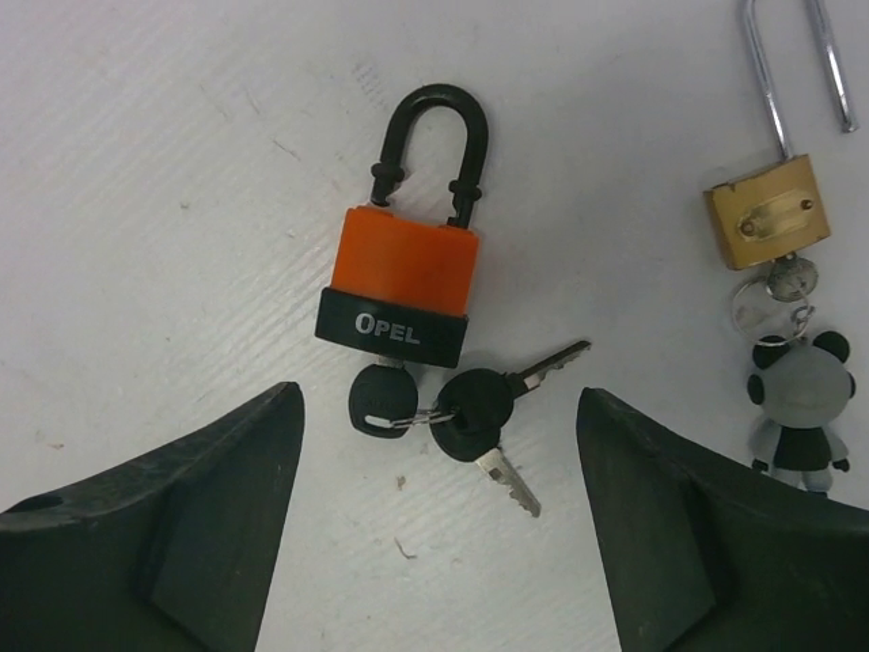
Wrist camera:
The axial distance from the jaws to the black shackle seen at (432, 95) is 8.8cm.
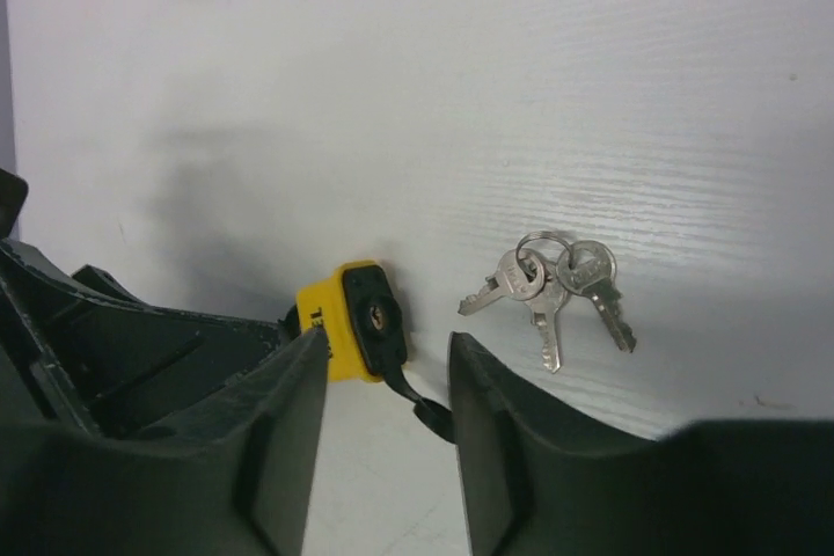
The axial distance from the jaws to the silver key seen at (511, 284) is 3.5cm.
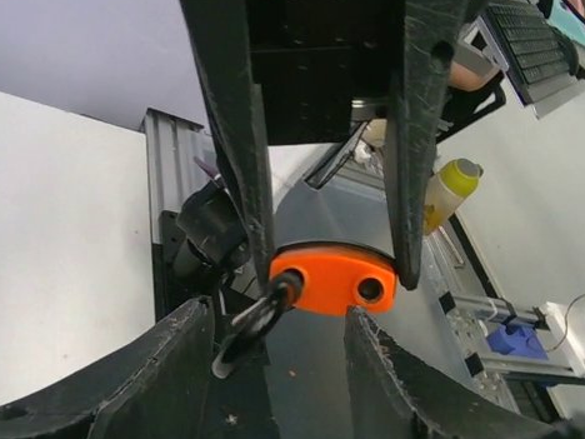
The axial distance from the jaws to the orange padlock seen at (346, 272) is 2.6cm.
